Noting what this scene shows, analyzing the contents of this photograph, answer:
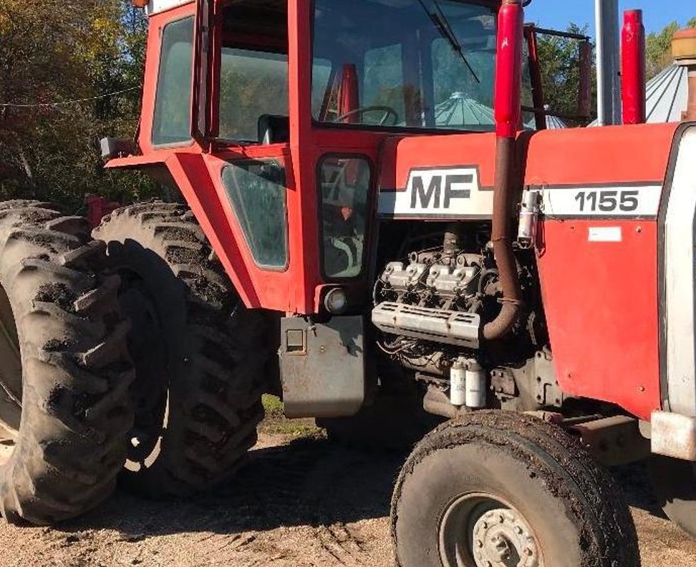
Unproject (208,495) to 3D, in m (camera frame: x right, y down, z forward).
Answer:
(-0.76, 1.16, 5.22)

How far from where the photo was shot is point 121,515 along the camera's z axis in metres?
4.98

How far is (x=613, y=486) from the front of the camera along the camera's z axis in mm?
3150

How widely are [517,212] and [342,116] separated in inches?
43.5

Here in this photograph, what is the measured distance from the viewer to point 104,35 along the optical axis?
2799 cm

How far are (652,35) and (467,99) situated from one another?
5987 centimetres

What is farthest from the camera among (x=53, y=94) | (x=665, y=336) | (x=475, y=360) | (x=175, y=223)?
(x=53, y=94)

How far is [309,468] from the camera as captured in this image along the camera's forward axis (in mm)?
5780

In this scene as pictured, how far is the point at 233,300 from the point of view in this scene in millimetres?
4890

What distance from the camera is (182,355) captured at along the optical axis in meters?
4.79

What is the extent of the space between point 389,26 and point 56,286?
6.51 ft

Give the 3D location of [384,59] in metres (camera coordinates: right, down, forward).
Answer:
(0.17, -1.06, 4.51)

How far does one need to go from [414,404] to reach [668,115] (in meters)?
8.66

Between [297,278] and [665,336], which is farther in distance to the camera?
[297,278]

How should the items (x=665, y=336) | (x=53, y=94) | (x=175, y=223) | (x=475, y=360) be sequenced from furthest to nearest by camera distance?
1. (x=53, y=94)
2. (x=175, y=223)
3. (x=475, y=360)
4. (x=665, y=336)

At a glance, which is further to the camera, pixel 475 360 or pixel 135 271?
pixel 135 271

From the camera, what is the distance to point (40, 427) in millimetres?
4448

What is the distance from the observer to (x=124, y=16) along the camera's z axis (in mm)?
29349

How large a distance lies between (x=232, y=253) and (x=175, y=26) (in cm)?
135

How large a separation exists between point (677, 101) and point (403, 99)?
12.2 meters

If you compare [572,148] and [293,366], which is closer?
[572,148]

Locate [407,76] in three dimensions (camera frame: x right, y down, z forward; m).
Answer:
(0.29, -1.00, 4.61)

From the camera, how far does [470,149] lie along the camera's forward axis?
3898 millimetres
